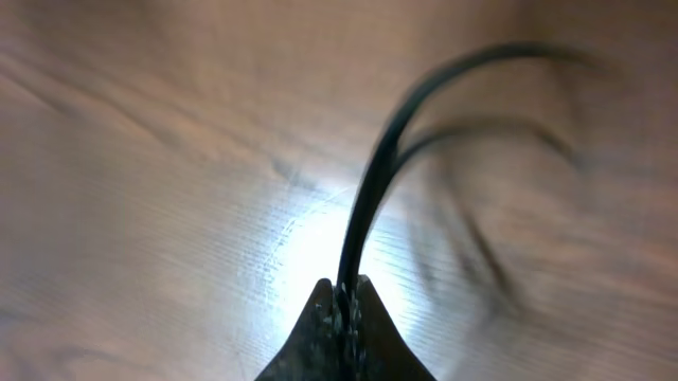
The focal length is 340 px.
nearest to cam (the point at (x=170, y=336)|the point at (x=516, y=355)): the point at (x=516, y=355)
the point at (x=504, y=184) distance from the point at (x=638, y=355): 11.3 centimeters
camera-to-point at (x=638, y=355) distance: 17.9 centimeters
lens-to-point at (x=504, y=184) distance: 18.1 centimeters
